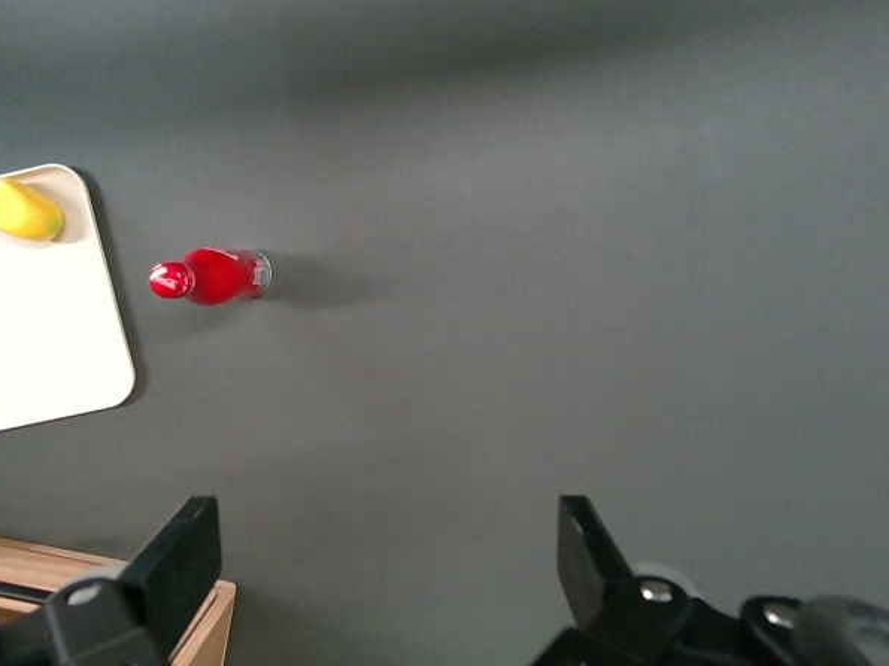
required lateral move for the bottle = Left
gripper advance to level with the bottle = 0.332 meters
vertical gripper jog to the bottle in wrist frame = Up 0.037 meters
